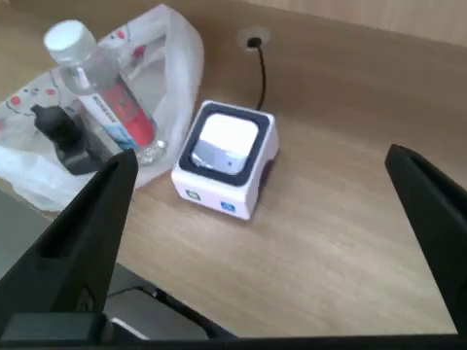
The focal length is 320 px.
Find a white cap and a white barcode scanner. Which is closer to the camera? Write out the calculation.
White cap: pixel (69, 40), depth ~ 27.7 cm
White barcode scanner: pixel (221, 155), depth ~ 36.0 cm
Compare the depths: 27.7 < 36.0
Closer: white cap
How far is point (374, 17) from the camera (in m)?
0.469
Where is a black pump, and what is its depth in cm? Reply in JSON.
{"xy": [66, 141], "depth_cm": 34.1}
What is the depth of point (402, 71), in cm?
47.0
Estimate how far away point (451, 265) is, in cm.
8.6
